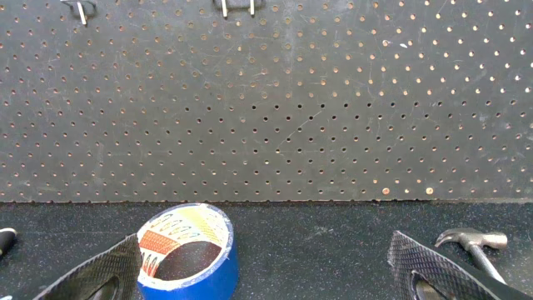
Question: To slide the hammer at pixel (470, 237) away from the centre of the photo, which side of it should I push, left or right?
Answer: left

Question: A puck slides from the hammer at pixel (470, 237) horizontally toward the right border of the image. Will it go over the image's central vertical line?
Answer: no

